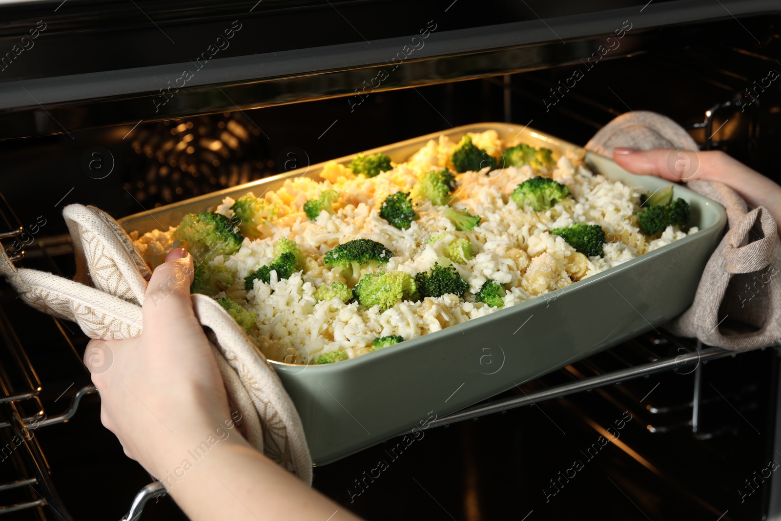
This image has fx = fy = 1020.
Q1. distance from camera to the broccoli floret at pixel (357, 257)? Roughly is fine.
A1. Roughly 71 cm

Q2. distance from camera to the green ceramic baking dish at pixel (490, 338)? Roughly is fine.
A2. Roughly 66 cm

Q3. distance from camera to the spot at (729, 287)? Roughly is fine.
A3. Roughly 78 cm

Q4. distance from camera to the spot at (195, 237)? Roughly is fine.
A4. Roughly 74 cm

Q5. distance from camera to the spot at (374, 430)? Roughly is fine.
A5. Roughly 65 cm

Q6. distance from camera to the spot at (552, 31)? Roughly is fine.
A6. Roughly 65 cm

